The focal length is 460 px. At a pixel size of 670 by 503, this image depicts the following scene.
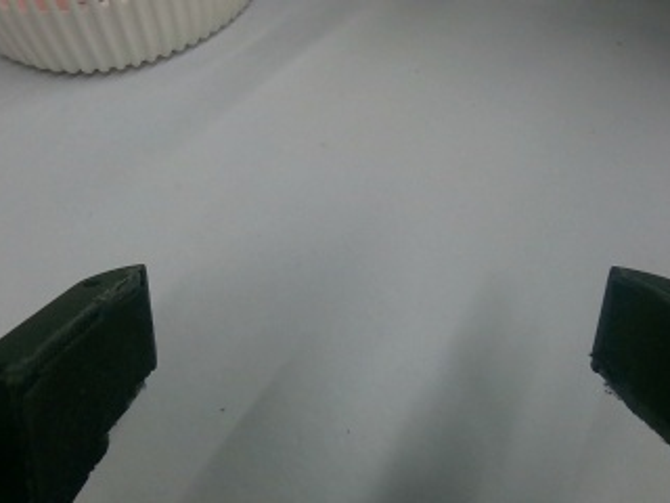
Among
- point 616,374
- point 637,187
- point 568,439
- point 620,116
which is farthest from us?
point 620,116

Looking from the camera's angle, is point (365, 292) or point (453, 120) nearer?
point (365, 292)

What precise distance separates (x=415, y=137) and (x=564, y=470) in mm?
134

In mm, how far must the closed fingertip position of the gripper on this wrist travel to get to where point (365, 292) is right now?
38

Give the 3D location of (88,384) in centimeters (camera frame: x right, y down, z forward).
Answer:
(-3.8, 2.0, 6.9)

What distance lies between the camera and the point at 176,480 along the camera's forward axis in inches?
4.61

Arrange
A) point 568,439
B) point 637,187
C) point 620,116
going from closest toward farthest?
point 568,439 → point 637,187 → point 620,116

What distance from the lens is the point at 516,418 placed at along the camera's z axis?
129 mm

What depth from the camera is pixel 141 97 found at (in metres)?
0.205

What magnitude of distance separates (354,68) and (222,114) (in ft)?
0.231

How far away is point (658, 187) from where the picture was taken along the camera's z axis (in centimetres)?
18.3

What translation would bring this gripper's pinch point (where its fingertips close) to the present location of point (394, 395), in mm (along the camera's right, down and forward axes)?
(8, 34, 18)

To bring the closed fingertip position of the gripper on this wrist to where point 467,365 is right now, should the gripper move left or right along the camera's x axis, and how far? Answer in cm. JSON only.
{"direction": "right", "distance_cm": 3.1}

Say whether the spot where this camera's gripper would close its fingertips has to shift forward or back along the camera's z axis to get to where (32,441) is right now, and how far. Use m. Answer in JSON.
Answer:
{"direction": "back", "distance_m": 0.056}

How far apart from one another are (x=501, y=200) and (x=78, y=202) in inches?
6.33

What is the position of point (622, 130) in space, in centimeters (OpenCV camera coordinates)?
(12.9, -5.4, 20.3)

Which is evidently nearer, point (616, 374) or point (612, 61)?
point (616, 374)

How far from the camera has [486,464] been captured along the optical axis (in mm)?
122

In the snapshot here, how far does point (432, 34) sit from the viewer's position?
0.243 metres

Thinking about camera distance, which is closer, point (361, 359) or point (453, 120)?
point (361, 359)

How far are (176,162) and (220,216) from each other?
0.115 ft

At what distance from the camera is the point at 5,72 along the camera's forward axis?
0.211 m

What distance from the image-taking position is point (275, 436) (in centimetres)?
12.4

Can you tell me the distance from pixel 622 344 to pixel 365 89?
6.60 inches

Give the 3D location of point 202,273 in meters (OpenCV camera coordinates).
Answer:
(-0.045, 0.007, 0.153)

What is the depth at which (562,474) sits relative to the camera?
0.121 m

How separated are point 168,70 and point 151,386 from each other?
0.155m
